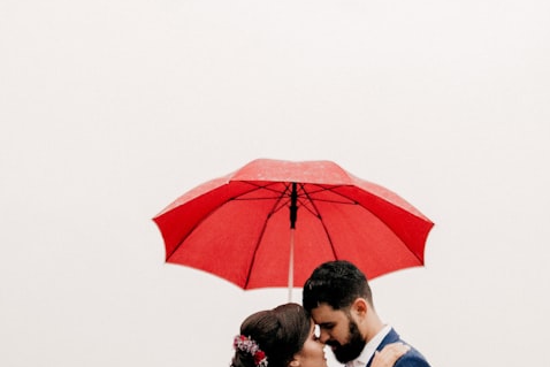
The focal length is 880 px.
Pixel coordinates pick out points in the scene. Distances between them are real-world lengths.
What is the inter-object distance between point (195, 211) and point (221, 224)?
0.70 feet

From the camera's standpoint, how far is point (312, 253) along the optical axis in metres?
4.22

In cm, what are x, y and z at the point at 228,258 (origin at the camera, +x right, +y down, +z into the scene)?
(-22, 36, 428)

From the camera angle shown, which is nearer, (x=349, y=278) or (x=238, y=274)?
(x=349, y=278)

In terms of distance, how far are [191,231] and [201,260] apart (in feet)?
0.49

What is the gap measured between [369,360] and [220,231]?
4.62ft

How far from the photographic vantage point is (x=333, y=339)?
308 centimetres

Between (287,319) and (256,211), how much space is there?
4.38ft

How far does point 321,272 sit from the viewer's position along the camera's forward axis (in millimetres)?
3063

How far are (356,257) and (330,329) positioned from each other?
1.12 m

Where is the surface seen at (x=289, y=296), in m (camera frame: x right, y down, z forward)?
(0.06, 0.48, 3.78)

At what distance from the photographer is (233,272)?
428 cm

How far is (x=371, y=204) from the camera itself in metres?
3.93

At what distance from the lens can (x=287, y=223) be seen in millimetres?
4275

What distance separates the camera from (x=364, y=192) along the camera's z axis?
12.3ft

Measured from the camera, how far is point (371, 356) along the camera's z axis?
120 inches

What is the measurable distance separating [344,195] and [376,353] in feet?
3.82

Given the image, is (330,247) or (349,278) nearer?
(349,278)

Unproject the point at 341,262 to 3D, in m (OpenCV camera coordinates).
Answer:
(0.23, 0.28, 3.08)

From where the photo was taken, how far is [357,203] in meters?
4.14

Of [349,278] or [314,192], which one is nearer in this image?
[349,278]
